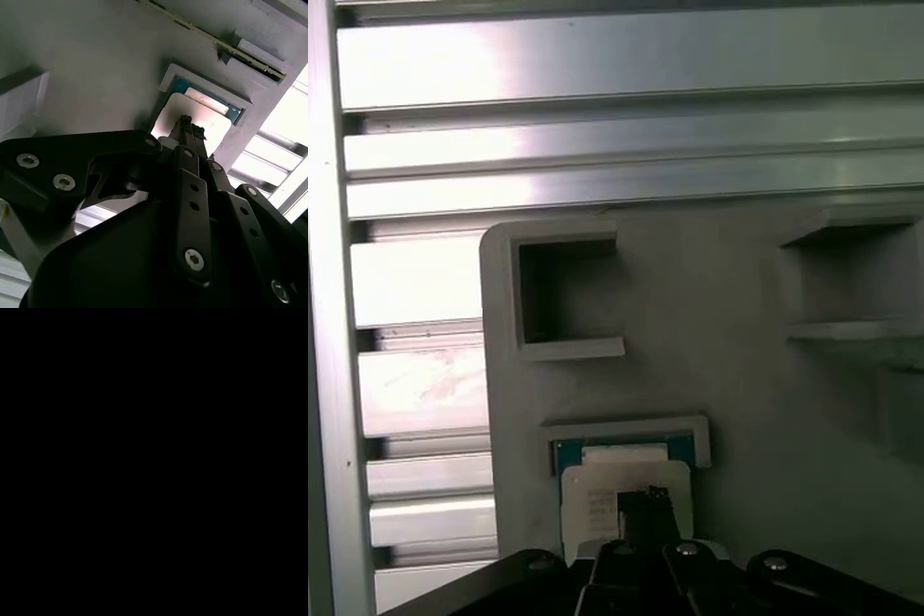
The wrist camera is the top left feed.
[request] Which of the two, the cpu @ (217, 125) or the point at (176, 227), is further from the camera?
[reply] The cpu @ (217, 125).
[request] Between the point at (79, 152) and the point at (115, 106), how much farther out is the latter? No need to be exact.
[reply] Approx. 0.08 metres.
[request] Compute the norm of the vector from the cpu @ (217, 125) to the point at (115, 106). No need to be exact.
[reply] Approx. 0.07 metres.
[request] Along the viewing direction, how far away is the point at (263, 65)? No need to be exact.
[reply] Approx. 0.13 metres.
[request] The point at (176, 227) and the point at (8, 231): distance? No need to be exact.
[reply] Approx. 0.05 metres.
